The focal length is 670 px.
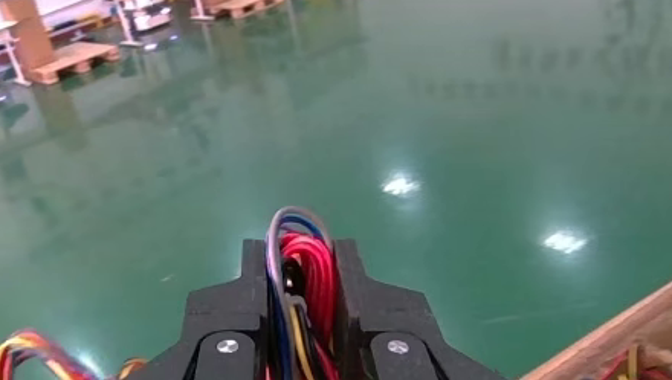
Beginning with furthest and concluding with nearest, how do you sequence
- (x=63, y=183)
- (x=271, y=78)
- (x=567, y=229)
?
1. (x=271, y=78)
2. (x=63, y=183)
3. (x=567, y=229)

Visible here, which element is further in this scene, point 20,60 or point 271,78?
point 20,60

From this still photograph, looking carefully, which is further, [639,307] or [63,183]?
[63,183]

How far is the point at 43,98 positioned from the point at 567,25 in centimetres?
393.6

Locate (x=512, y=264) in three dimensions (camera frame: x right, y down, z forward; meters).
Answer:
(0.594, 0.261, 2.333)

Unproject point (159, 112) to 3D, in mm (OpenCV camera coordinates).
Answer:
(-1209, -528, 4506)

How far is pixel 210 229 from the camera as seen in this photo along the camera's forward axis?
2994mm

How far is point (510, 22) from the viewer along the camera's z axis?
460.8 centimetres

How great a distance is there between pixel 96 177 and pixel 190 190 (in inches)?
26.93

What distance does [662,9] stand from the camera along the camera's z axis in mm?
4328

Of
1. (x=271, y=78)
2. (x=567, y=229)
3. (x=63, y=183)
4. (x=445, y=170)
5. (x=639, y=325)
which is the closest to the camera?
(x=639, y=325)

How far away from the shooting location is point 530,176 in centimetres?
284.5

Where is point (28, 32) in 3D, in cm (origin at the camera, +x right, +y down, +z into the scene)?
(-283.4, -145.0, 599.8)

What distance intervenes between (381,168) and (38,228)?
1.751 m

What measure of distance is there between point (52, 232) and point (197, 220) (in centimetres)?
78.2

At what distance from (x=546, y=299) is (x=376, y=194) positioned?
98.0 centimetres

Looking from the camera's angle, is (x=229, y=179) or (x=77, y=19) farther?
(x=77, y=19)

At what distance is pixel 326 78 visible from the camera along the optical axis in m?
4.375

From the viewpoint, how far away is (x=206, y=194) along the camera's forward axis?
328.8cm

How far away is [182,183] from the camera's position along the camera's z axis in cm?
345.1

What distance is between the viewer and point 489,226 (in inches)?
100.62

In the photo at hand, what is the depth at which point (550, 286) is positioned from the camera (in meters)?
2.212

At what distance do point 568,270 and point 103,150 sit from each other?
2.857 m
